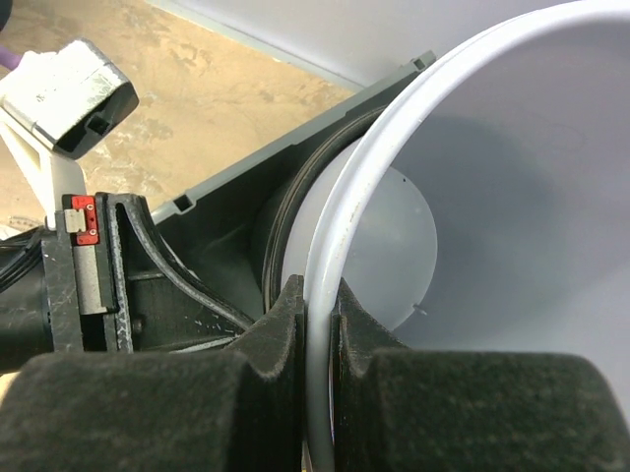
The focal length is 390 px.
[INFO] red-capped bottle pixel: not in this picture
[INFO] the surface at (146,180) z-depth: 496 millimeters
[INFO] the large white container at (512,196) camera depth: 212 millimeters
